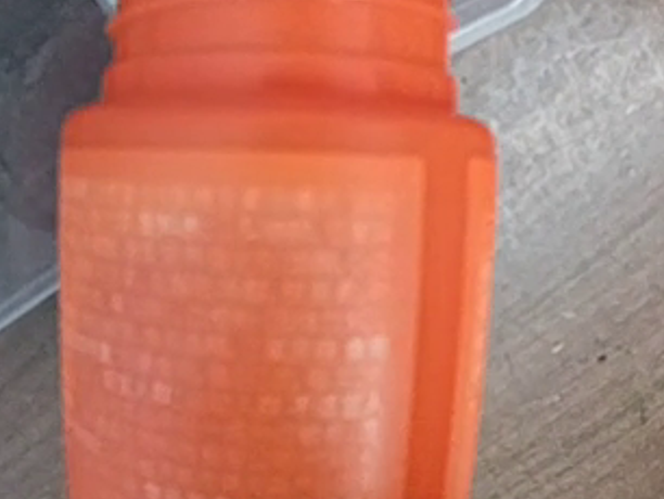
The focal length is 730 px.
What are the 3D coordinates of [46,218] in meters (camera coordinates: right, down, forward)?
(-0.057, -0.006, 0.139)

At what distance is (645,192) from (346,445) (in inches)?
4.67

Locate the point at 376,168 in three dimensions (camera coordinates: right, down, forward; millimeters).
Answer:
(4, -7, 65)

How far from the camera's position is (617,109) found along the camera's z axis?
147 millimetres

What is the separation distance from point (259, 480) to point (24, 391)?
11.3 cm

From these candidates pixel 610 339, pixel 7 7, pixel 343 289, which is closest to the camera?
pixel 343 289

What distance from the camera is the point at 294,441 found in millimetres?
66

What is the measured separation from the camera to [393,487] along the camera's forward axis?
2.77 inches

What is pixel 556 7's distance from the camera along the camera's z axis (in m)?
0.135

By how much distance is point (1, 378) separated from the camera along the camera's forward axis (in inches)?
6.14

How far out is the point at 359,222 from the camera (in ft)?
0.213

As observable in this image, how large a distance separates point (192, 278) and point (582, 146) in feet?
0.362

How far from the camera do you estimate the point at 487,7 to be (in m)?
0.133

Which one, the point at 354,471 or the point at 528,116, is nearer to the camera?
the point at 354,471

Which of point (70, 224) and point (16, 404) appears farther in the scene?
point (16, 404)

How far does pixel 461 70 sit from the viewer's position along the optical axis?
138 millimetres

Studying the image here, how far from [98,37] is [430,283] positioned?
0.284 ft

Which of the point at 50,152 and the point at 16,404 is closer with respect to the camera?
the point at 50,152

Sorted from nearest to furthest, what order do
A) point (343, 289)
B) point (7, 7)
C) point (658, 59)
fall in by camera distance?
1. point (343, 289)
2. point (7, 7)
3. point (658, 59)

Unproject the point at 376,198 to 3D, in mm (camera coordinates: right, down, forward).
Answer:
(4, -5, 65)

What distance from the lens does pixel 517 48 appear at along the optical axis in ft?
0.453
